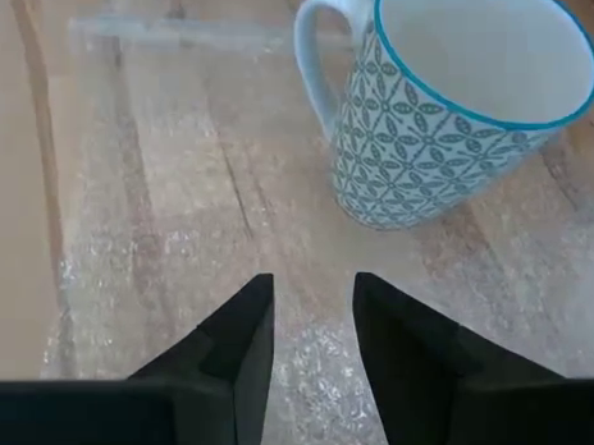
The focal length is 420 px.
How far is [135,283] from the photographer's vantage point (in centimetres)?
19.3

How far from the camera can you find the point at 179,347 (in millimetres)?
64

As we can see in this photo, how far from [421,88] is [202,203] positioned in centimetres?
12.6

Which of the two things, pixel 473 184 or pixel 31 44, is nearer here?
pixel 473 184

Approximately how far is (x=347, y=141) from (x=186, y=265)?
3.82 inches

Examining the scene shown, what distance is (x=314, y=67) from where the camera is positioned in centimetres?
20.3

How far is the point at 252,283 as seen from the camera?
96 mm

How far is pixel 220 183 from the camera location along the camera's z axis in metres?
0.225

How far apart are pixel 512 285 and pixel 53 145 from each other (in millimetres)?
260

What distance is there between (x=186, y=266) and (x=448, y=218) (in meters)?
0.149

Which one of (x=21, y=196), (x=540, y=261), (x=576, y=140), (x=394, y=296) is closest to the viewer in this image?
(x=394, y=296)

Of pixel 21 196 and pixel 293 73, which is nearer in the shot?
pixel 21 196

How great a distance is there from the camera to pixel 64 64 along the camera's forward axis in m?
0.241

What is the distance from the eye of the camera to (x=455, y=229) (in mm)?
239

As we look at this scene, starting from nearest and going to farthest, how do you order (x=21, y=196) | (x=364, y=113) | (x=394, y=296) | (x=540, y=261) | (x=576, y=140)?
(x=394, y=296) → (x=364, y=113) → (x=21, y=196) → (x=540, y=261) → (x=576, y=140)

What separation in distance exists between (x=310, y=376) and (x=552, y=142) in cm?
22.9

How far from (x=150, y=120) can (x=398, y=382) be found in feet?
0.680

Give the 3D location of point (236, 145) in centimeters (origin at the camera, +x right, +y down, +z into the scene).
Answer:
(-3.5, -4.4, 23.7)

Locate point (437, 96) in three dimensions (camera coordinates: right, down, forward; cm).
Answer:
(4.5, -4.0, 13.5)

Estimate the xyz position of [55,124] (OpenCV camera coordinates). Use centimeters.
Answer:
(-13.3, -5.4, 22.2)

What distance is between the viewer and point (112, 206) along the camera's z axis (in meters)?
0.207

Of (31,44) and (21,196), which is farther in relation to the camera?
(31,44)

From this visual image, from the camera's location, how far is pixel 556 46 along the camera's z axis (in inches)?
6.43
